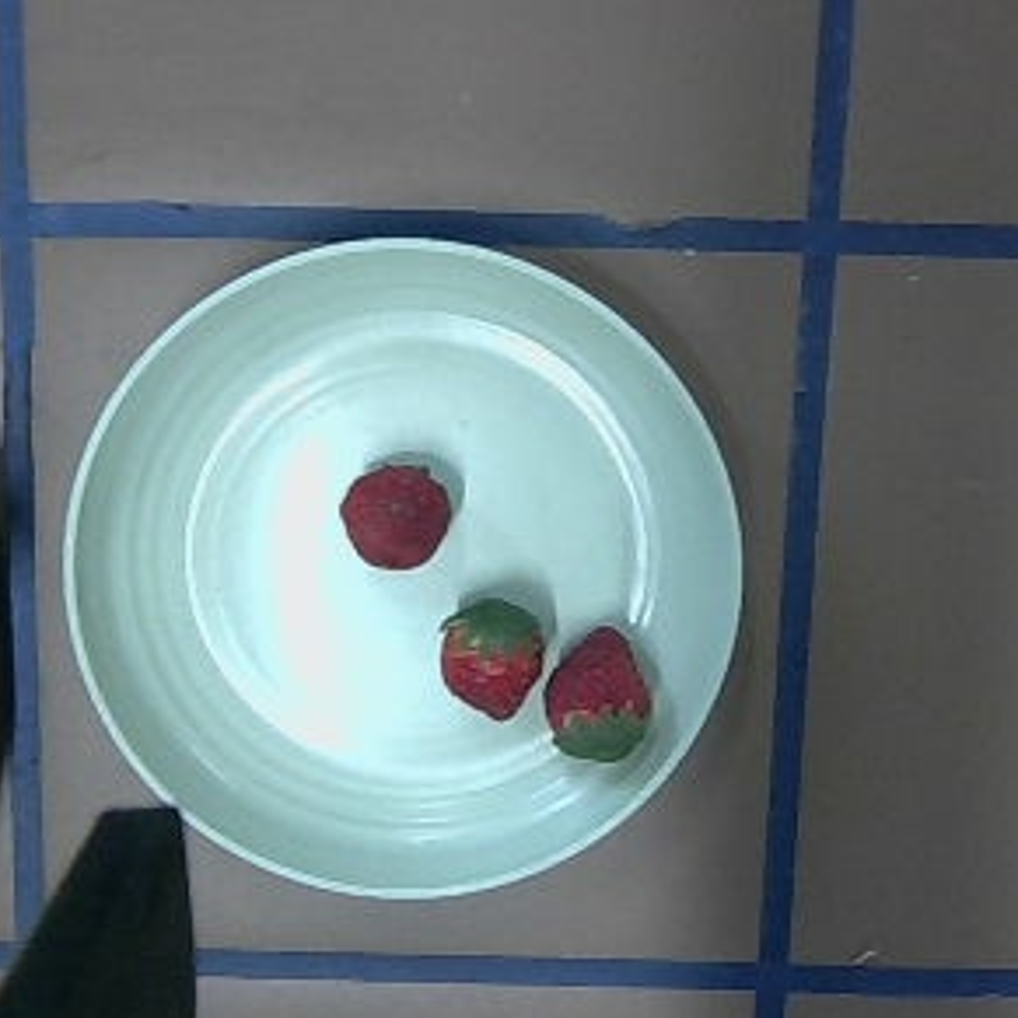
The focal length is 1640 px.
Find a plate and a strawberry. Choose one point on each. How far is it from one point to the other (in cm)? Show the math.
Plate: pixel (257, 666), depth ≈ 49.7 cm
Strawberry: pixel (596, 690), depth ≈ 47.3 cm
Offset across the image ≈ 10.3 cm
Depth offset = 49.7 − 47.3 = 2.4 cm
Distance = √(offset across the image² + depth offset²) = √(10.3² + 2.4²) = 10.6 cm
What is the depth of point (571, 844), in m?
0.489
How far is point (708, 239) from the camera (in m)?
0.479
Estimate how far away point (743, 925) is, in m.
0.520
